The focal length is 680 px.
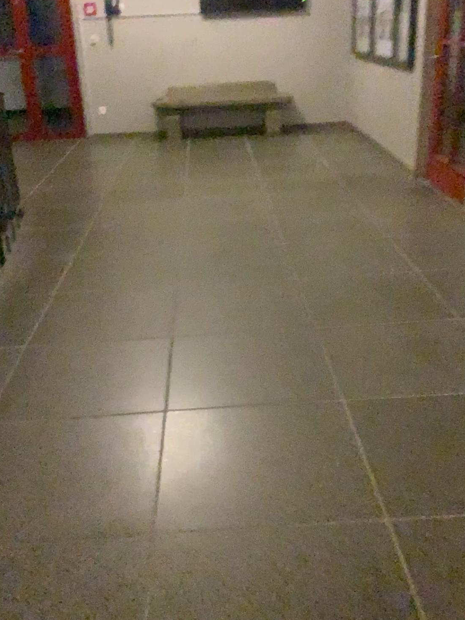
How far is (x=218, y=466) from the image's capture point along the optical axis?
225 centimetres

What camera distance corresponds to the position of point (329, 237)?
4484 millimetres

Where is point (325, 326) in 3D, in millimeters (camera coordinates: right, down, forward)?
(445, 80, 3216)

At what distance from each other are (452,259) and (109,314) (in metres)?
2.02

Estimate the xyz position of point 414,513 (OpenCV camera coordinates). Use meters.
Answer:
(0.54, 0.60, 1.99)

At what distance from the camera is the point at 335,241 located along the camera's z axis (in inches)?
174

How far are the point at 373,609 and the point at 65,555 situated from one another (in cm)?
85

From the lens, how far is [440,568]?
1798mm

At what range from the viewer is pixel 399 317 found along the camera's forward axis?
327 cm

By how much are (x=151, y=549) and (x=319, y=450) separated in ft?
2.25

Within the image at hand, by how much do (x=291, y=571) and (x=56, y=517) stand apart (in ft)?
2.42

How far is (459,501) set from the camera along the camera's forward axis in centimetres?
203

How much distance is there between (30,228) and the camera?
491 cm

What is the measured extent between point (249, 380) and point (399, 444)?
70 cm

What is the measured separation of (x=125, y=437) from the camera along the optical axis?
7.97 ft

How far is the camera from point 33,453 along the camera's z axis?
7.80 ft

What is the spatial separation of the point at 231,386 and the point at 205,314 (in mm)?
765

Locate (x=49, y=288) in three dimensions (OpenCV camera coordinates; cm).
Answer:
(-104, -12, 386)
